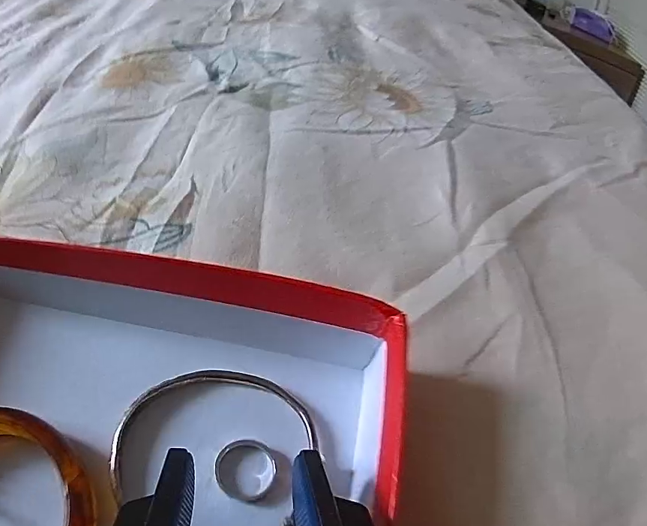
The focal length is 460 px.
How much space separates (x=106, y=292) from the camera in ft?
0.49

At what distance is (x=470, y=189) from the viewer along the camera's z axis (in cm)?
23.9

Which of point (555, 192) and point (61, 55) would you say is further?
point (61, 55)

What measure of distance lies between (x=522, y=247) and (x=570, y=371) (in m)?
0.07

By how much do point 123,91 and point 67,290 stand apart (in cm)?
21.6

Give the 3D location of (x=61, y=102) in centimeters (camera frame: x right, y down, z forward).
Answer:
(-19.0, -13.2, 29.7)

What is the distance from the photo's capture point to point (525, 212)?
0.759ft

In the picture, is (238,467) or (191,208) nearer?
(238,467)

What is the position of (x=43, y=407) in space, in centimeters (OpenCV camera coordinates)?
(-9.8, 4.9, 13.5)

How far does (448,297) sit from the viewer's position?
0.18m

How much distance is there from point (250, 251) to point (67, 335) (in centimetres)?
8.2

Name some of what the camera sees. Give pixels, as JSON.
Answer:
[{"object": "thin silver bangle", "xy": [217, 386]}, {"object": "small silver ring", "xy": [247, 472]}]

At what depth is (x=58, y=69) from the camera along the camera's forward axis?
1.134 feet

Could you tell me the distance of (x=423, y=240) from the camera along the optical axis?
0.674 feet

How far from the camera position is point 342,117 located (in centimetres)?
28.6

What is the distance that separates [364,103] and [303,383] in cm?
21.7

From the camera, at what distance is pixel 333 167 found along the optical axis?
0.791ft

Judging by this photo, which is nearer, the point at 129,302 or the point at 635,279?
the point at 129,302
